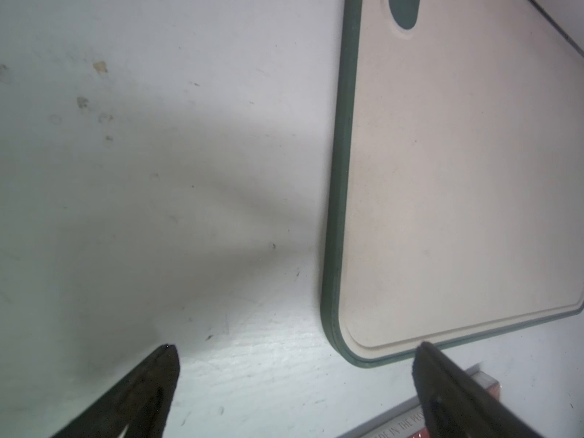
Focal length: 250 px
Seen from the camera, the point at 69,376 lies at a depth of 94 mm.
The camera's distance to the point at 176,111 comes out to 104 mm.
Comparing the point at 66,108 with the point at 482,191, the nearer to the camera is the point at 66,108.
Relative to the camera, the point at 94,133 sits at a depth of 93 mm.
